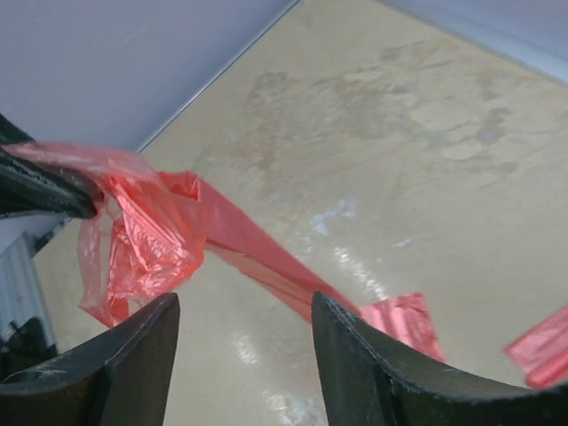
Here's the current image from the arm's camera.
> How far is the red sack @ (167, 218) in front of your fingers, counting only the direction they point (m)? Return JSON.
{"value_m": 0.029}
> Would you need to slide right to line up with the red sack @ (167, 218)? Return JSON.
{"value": false}
